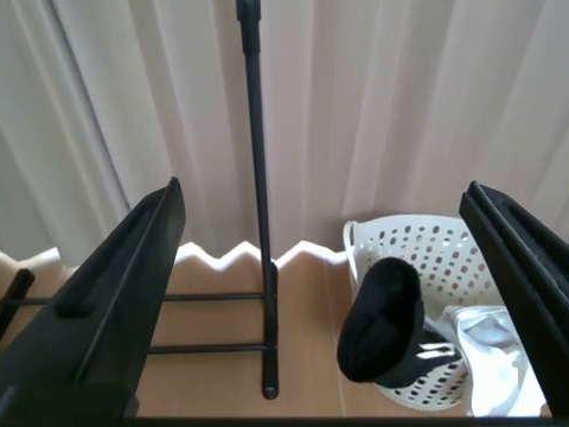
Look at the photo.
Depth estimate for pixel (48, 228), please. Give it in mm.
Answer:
1108
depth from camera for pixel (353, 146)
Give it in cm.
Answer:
101.0
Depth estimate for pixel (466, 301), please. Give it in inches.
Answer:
40.6
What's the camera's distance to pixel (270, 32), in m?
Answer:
0.813
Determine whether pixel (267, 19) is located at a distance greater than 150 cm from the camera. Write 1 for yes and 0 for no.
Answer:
0
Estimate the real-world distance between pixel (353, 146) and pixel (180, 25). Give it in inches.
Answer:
19.6
